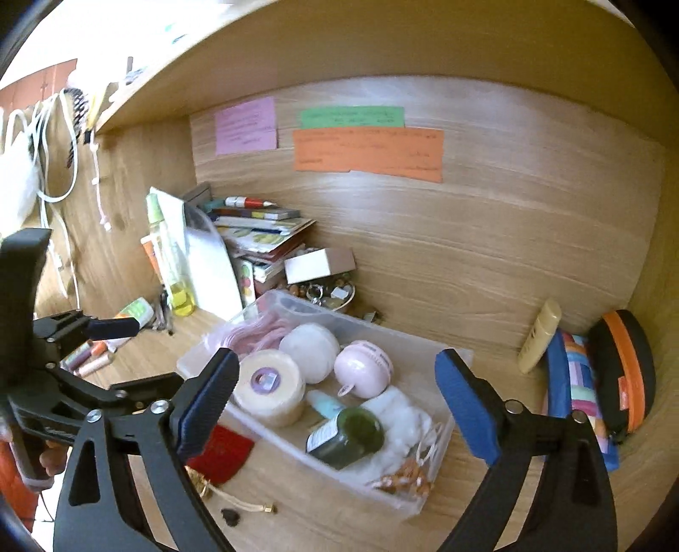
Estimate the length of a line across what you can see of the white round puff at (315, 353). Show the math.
Physical size ≈ 6.2 cm
Endpoints: (294, 328), (331, 371)
Size in pixels = sqrt((331 - 294)^2 + (371 - 328)^2) = 57 px
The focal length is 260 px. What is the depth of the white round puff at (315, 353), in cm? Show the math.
Distance = focal length * physical size / size in pixels = 260 * 6.2 / 57 = 28.3 cm
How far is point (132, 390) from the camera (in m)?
0.11
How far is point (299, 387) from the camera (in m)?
0.22
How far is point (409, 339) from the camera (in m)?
0.25
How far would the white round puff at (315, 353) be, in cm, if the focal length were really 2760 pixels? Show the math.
Distance = focal length * physical size / size in pixels = 2760 * 6.2 / 57 = 300.2 cm
